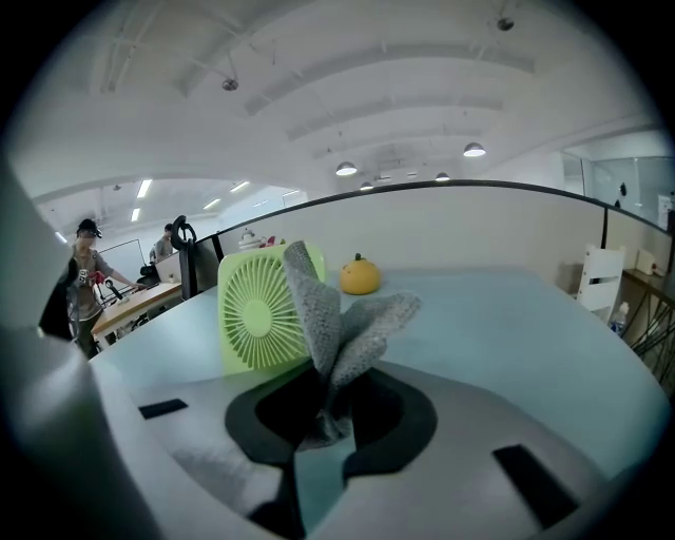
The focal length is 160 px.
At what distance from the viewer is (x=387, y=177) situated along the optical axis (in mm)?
5008

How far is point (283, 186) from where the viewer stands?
3459 millimetres

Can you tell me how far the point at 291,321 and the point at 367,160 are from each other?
6.18 meters

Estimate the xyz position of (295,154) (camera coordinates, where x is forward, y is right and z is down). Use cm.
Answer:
(356.5, -112.4, -320.3)

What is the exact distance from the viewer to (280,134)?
2901 millimetres

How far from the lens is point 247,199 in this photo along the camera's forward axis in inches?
199.24

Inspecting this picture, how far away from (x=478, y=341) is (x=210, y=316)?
22.09 inches

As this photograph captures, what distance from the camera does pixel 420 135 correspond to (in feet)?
10.81

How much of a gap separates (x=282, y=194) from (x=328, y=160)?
1895 mm

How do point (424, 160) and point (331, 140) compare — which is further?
point (424, 160)

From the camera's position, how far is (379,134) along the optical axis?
3418mm

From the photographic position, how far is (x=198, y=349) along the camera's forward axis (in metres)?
0.22

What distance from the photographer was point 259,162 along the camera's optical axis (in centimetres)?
266.7

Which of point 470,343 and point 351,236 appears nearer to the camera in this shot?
point 470,343

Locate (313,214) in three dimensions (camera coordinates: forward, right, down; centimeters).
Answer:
(50.7, -8.1, -20.1)

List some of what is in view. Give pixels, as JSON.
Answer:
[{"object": "cloth", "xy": [339, 315]}]

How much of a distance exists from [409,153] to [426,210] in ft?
19.30

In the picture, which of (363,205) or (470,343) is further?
(363,205)
